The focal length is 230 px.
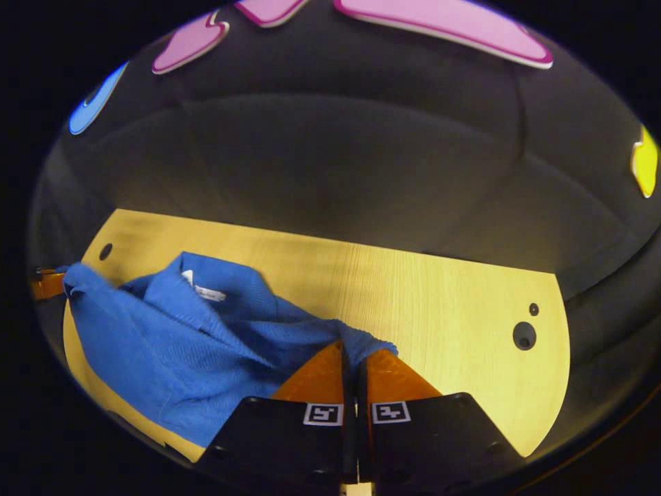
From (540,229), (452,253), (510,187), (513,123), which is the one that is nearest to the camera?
(513,123)

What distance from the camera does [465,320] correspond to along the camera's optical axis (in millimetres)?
241

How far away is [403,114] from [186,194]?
13.20 inches

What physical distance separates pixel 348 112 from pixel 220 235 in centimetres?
29.7

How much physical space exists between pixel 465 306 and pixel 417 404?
0.827 feet

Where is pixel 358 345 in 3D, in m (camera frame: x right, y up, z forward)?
(0.017, -0.070, 0.127)

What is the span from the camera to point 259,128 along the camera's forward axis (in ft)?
0.582

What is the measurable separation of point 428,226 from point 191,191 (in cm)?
35.4

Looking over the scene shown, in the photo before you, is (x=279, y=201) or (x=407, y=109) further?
(x=279, y=201)

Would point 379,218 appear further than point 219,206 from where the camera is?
No

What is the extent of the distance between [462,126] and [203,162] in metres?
0.287

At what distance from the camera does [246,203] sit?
0.959 ft

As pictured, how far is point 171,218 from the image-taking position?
380 mm

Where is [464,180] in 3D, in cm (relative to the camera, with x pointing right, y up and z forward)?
(13.1, 7.7, 18.0)

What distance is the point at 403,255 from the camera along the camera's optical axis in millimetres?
315

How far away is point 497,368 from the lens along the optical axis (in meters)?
0.187

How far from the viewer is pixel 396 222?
265mm

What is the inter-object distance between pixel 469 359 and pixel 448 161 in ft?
0.865

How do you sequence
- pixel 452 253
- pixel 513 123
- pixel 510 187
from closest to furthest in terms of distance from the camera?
1. pixel 513 123
2. pixel 510 187
3. pixel 452 253

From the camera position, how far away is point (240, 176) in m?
0.243

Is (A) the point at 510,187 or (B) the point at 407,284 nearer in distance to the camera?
(A) the point at 510,187

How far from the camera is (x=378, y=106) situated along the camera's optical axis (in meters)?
0.138

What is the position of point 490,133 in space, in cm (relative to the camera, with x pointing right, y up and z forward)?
(13.0, 11.2, 12.4)
